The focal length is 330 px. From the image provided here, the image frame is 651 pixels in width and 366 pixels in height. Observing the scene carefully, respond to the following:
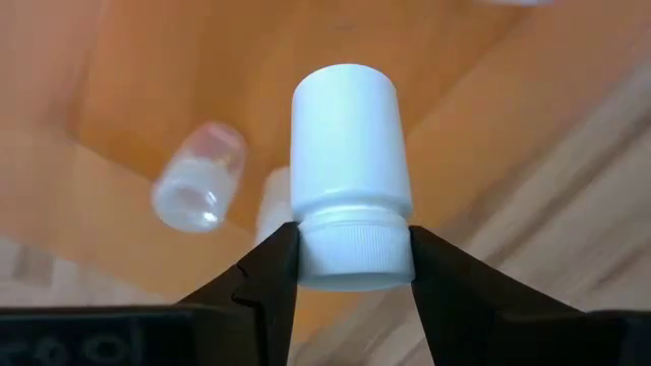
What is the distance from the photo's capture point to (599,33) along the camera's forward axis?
192 millimetres

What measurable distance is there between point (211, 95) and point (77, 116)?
0.082 metres

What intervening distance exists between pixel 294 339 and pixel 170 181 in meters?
0.222

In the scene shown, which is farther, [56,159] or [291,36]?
[56,159]

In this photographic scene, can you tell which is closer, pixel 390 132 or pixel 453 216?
pixel 390 132

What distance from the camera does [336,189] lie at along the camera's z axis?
0.315ft

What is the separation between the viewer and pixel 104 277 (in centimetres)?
25.9

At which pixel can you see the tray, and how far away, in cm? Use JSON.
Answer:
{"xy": [203, 76], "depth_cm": 19.0}

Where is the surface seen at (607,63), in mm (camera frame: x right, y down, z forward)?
(173, -75, 201)

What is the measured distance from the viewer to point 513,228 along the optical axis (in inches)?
10.34

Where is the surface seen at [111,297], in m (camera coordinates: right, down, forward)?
(-0.180, 0.093, 0.271)

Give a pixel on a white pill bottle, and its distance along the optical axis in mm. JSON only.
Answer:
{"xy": [350, 142], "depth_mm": 102}

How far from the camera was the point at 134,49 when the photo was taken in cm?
18.1

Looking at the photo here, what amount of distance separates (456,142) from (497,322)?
182mm

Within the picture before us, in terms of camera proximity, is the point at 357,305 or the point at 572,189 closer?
the point at 572,189

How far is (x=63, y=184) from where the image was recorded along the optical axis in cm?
21.7

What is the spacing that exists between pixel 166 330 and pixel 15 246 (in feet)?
0.969

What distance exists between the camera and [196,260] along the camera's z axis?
25.8cm

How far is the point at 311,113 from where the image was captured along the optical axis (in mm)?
110
